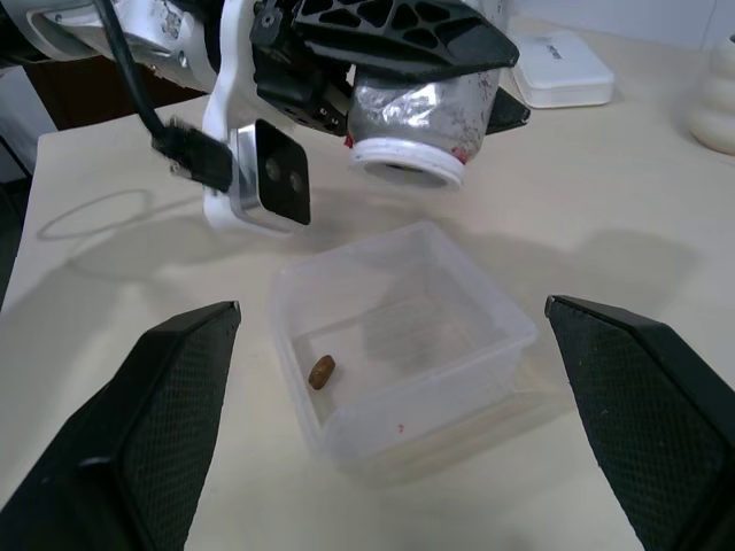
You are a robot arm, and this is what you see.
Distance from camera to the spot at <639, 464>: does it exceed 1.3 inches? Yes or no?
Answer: Yes.
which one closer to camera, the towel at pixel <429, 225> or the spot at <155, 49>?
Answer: I'd need a view that shows the towel, and this one doesn't.
